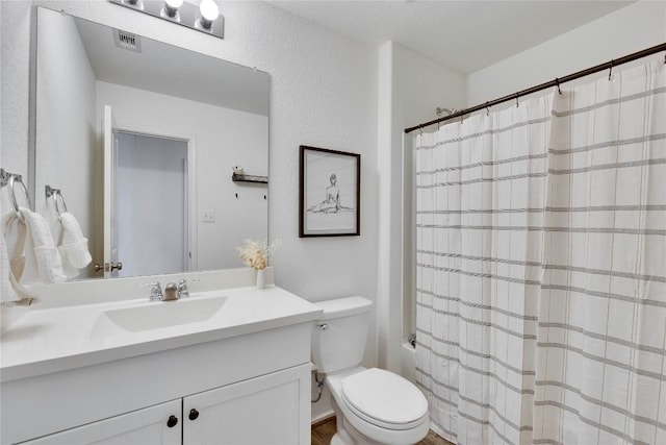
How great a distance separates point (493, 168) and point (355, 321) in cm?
111

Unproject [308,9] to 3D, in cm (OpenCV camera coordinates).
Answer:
(-14, -121, 172)

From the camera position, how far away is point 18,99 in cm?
111

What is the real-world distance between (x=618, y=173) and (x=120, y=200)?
203 cm

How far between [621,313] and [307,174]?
1.54 metres

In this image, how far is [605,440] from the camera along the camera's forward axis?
1154 mm

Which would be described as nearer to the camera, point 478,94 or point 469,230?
point 469,230

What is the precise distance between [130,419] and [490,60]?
286 cm

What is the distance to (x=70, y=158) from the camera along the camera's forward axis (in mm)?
1244

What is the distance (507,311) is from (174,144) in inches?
70.7

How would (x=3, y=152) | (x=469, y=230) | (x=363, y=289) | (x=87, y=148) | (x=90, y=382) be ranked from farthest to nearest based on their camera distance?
(x=363, y=289)
(x=469, y=230)
(x=87, y=148)
(x=3, y=152)
(x=90, y=382)

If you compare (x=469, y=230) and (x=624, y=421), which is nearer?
(x=624, y=421)

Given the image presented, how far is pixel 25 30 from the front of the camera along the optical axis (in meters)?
1.13

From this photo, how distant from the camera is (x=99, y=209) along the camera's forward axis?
130 cm

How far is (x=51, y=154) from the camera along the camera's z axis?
119cm

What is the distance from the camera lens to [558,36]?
1935 millimetres

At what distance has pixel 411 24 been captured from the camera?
1832mm

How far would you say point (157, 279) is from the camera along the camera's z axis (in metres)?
1.39

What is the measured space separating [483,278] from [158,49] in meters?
1.95

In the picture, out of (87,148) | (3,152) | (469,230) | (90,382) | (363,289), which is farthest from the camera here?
(363,289)

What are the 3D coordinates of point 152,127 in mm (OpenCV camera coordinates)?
(-844, -443, 1408)

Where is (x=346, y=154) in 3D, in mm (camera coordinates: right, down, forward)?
(84, -435, 1939)

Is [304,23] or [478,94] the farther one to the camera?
[478,94]
